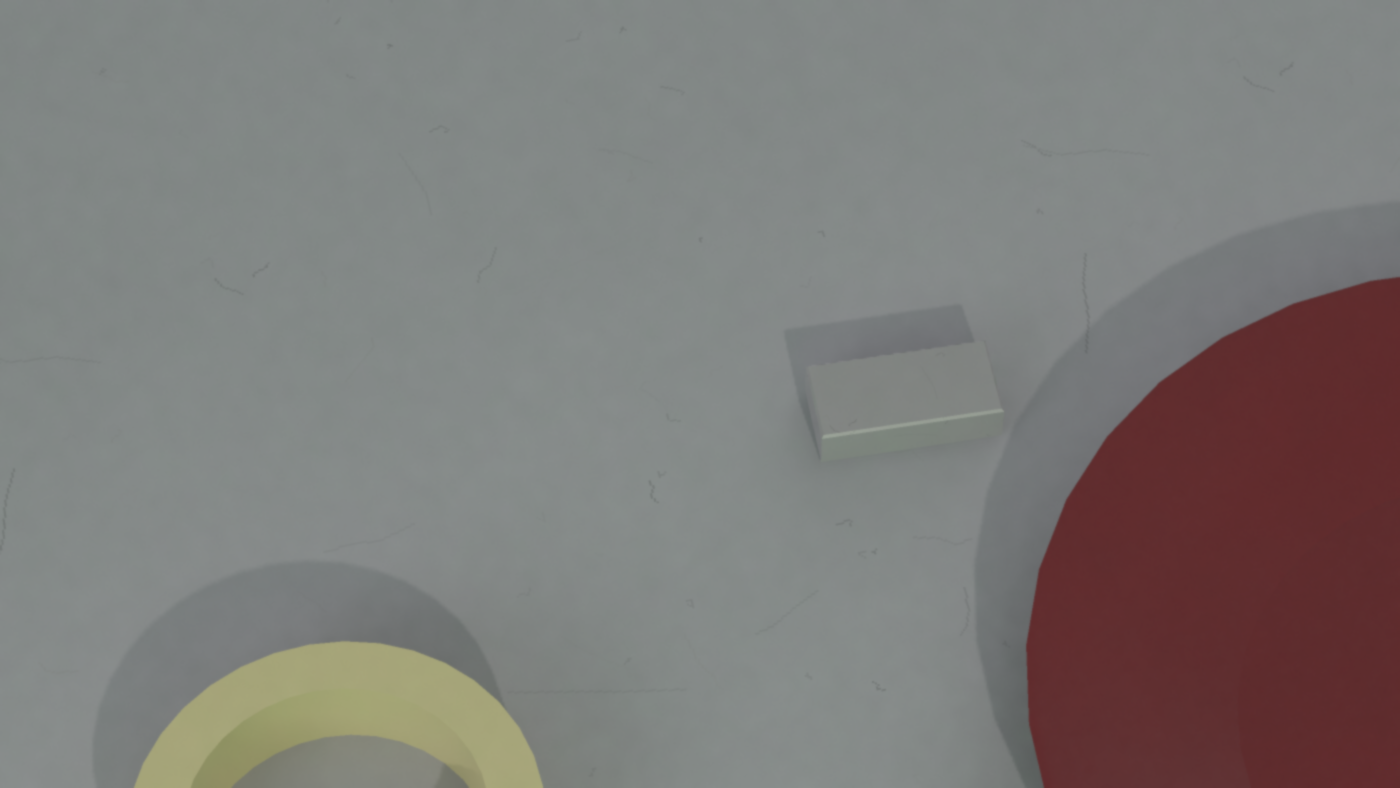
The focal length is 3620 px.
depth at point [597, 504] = 0.97 metres.
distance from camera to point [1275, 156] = 1.03 metres.
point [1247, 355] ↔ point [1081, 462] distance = 0.05 metres.
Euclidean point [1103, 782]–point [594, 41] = 0.29 metres.
